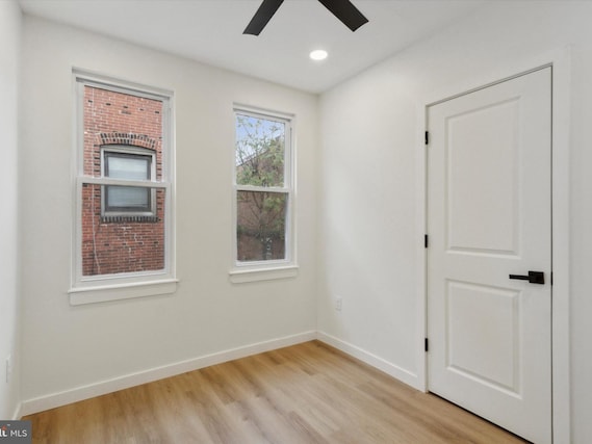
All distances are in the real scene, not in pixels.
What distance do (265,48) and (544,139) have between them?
2.06 m

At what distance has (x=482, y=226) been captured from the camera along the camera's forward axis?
2.15 metres

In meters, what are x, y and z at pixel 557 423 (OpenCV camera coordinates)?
(1.42, 1.10, 1.80)

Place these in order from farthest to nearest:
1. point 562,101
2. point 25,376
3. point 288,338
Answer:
point 288,338 → point 25,376 → point 562,101

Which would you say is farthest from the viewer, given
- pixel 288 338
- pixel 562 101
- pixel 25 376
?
pixel 288 338

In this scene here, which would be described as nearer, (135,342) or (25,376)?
(25,376)

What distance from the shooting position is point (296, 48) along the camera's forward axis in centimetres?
264

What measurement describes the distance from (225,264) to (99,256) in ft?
3.33

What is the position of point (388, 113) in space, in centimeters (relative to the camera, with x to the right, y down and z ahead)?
(79, -92, 278)

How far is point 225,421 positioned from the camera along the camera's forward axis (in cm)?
214

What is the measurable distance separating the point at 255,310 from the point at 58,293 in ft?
5.30

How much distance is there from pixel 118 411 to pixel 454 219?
2.68 m

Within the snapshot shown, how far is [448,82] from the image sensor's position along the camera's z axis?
234 centimetres

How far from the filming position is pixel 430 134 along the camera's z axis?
2.46 metres

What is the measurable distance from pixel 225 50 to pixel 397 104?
1.49m

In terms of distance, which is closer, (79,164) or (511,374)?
(511,374)

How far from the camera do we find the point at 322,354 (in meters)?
3.21

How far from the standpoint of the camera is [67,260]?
2309mm

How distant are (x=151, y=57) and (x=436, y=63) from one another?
7.34ft

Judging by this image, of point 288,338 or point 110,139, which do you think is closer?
point 110,139

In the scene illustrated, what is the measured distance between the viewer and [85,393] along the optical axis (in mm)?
2361

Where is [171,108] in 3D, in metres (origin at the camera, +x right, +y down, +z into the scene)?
(-1.07, -0.97, 2.78)

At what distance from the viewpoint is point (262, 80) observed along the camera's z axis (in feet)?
10.6
